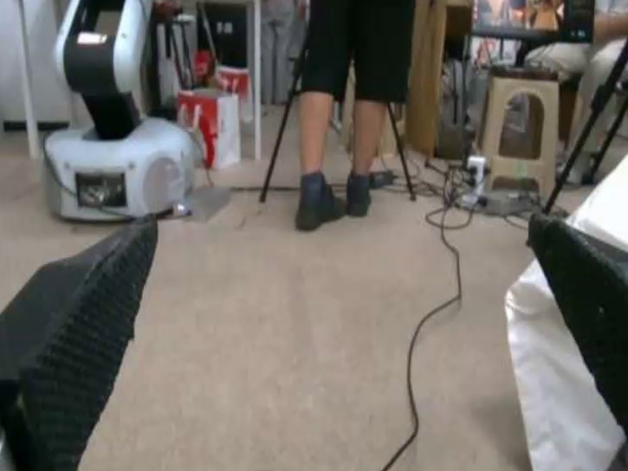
- How far is point (x=551, y=86) from where the picture was taken? No need to be exact. Tell me briefly.
- 1.9 m from the camera.
- How far is point (x=14, y=60) from where the picture was taken? No need to be exact. Tell me briefly.
- 2.4 m from the camera.
- How far is point (x=104, y=148) from where the picture was taken? No need to be exact. Tell me briefly.
- 1.5 m from the camera.
- How far is point (x=416, y=132) from where the picture was taken? No need to be exact. Tell me briefly.
- 2.8 m from the camera.
- How far is point (x=87, y=175) from where the picture was taken? No need to be exact. Tell me briefly.
- 1.5 m from the camera.
- How far is point (x=302, y=194) from where the picture was taken? No need to be exact. Tell me briefly.
- 1.6 m from the camera.
